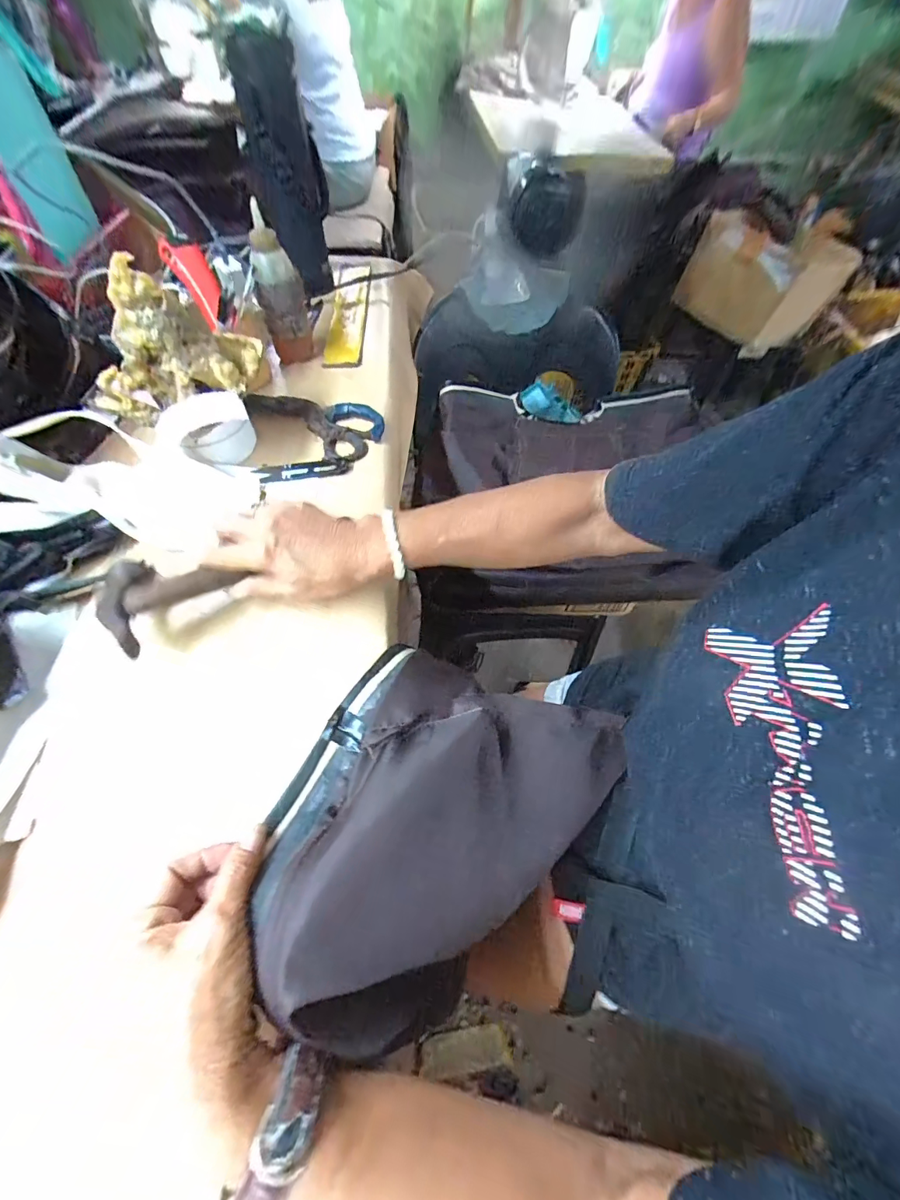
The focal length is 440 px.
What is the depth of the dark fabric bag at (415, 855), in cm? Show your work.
Endpoints: (518, 696), (276, 1026)
Actual span ≈ 26.7 cm
Span in pixels = √((518 - 276)² + (1026 - 696)²) = 409 px
Depth = focal length · actual span / span in pixels = 440 · 26.7 / 409 = 28.7 cm
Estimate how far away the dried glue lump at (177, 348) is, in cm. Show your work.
Endpoints: (129, 254), (130, 420)
Actual span ≈ 14.3 cm
Span in pixels = √((130 - 129)² + (420 - 254)²) = 166 px
Depth = focal length · actual span / span in pixels = 440 · 14.3 / 166 = 37.9 cm
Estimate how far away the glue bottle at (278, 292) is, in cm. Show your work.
Endpoints: (254, 199), (299, 363)
Actual span ≈ 19.2 cm
Span in pixels = √((299 - 254)² + (363 - 199)²) = 170 px
Depth = focal length · actual span / span in pixels = 440 · 19.2 / 170 = 49.7 cm
